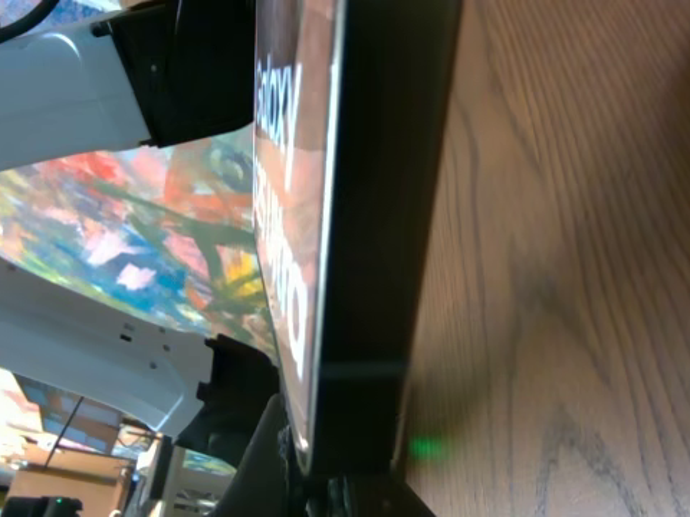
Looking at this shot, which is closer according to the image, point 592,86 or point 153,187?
point 592,86

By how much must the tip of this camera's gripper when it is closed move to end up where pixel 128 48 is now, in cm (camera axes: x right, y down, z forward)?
(-8.3, -12.5, 9.6)

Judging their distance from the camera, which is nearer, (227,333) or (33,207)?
(33,207)

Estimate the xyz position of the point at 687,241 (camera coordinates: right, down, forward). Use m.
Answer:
(0.156, -0.008, 0.228)

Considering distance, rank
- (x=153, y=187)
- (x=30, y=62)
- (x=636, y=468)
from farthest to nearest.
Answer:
(x=153, y=187), (x=636, y=468), (x=30, y=62)

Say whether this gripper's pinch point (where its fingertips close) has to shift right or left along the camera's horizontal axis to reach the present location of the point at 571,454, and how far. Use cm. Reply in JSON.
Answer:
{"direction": "right", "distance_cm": 12.3}

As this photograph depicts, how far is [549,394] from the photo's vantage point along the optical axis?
0.269 m

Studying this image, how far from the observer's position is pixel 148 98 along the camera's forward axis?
0.662 feet

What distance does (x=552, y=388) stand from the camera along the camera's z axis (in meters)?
0.268

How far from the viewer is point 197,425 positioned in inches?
12.86

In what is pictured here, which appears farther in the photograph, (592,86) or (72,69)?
(592,86)

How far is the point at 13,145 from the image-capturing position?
0.680ft

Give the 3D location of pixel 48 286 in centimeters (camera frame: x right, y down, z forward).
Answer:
(-20.5, 1.9, 30.2)

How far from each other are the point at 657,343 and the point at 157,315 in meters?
1.375

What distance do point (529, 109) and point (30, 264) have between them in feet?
4.391

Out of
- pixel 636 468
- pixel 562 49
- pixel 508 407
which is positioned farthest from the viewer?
pixel 562 49

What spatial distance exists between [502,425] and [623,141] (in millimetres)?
179

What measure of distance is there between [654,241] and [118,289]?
52.29 inches

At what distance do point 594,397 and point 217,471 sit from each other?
1.454 meters

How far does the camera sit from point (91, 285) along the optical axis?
4.198 feet

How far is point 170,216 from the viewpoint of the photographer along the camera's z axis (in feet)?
3.411

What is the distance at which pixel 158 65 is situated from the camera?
7.67 inches

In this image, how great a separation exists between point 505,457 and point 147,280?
45.54 inches

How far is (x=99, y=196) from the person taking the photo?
994mm

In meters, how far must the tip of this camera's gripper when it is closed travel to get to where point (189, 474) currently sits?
1.530

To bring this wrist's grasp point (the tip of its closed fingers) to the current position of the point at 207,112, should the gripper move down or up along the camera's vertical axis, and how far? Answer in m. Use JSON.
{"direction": "up", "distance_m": 0.102}

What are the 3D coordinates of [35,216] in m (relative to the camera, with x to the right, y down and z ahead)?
(-0.752, -0.103, 1.058)
